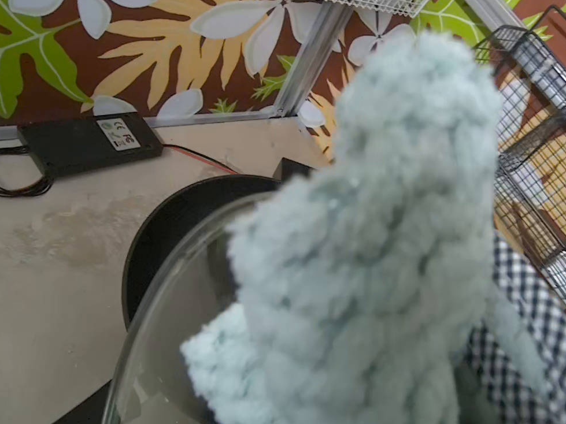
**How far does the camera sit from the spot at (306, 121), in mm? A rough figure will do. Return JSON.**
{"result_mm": 838}

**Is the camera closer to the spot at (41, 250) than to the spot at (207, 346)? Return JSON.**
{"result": false}

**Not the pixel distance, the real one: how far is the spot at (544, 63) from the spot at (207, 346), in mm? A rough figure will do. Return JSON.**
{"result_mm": 503}

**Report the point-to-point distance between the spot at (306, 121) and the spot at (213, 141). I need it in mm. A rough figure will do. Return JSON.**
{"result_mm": 229}

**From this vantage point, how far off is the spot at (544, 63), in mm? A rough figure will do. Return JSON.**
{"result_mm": 415}

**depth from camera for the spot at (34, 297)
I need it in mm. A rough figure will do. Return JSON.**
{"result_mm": 473}

